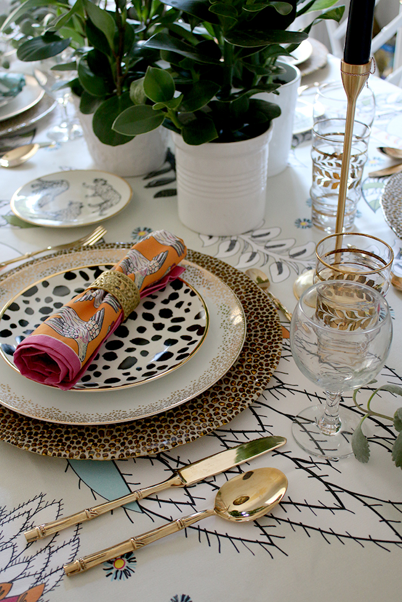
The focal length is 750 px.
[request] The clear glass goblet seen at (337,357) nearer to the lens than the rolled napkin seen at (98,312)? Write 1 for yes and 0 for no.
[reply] 1
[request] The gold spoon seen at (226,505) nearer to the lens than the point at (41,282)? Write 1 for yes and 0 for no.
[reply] 1
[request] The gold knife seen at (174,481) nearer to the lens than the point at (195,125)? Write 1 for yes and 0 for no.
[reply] 1
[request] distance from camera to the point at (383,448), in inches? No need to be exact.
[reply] around 25 in
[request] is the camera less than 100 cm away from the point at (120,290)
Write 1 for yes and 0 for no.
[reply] 1
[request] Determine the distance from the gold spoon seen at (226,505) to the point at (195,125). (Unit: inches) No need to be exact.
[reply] around 16 in
